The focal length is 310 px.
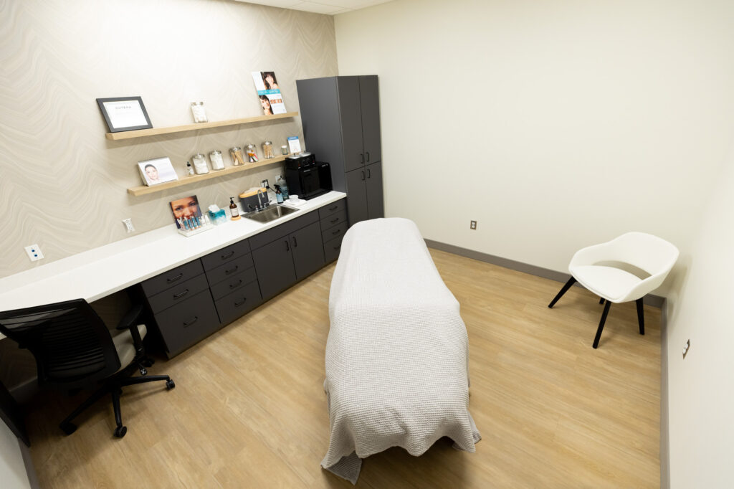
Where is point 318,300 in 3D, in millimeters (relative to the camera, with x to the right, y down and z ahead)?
(-500, 581, 3182)

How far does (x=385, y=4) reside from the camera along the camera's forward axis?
3340 millimetres

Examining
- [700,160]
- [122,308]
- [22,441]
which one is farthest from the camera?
[122,308]

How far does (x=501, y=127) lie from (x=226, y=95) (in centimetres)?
274

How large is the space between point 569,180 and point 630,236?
0.68 meters

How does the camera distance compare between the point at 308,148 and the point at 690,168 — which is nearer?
the point at 690,168

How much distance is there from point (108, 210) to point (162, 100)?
1031 millimetres

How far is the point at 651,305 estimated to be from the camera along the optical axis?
275 centimetres

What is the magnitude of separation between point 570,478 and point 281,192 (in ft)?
11.1

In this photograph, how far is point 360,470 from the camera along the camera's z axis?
169 cm

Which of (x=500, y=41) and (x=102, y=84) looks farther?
(x=500, y=41)

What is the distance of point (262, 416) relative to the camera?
2.06m

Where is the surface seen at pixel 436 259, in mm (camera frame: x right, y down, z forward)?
(865, 191, 3812)

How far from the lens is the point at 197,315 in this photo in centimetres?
260

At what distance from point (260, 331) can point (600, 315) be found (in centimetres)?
301

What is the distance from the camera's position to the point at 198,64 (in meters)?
2.83

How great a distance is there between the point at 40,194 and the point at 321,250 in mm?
2315

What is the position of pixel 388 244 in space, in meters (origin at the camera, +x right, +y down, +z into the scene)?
(0.15, 0.00, 2.23)

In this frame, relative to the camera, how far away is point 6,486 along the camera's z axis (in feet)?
4.67

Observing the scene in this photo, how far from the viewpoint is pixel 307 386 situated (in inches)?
88.2

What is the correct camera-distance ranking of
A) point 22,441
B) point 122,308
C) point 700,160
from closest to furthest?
point 22,441 → point 700,160 → point 122,308

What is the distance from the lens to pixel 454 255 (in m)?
3.88

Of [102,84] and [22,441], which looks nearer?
[22,441]
